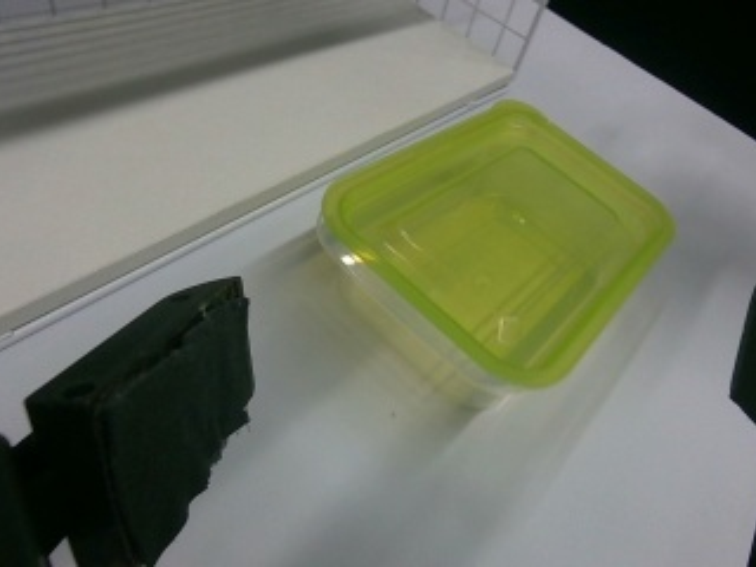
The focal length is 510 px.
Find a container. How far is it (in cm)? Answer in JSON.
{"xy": [494, 237], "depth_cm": 27.7}
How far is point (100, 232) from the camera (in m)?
0.193
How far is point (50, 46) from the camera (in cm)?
24.5
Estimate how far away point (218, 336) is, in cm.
7.8
